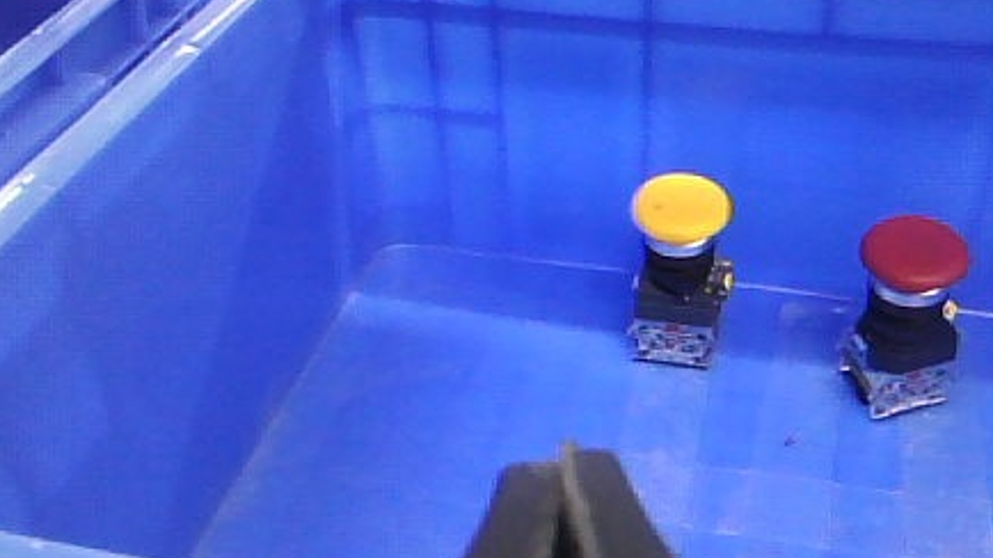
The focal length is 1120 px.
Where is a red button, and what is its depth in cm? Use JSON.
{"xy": [916, 254], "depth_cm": 39.7}
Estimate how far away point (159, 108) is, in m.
0.344
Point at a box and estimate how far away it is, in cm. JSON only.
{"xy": [163, 444], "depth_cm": 36.4}
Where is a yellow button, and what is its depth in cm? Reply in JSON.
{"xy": [680, 209], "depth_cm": 42.0}
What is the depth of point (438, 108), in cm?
48.1
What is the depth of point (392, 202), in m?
0.516
